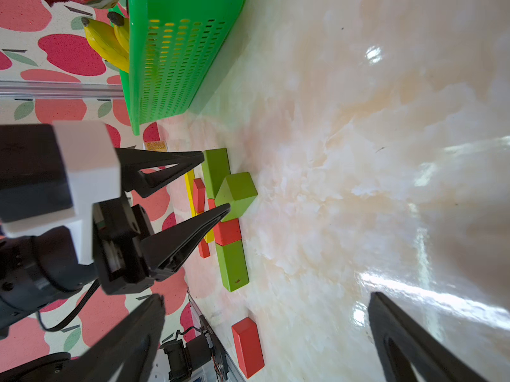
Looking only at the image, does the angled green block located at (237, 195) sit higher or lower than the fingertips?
higher
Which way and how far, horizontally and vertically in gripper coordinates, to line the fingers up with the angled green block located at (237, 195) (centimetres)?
3.0 cm left, 2.7 cm down
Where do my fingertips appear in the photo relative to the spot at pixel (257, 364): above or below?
above
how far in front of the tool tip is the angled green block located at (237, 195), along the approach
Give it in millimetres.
142 mm
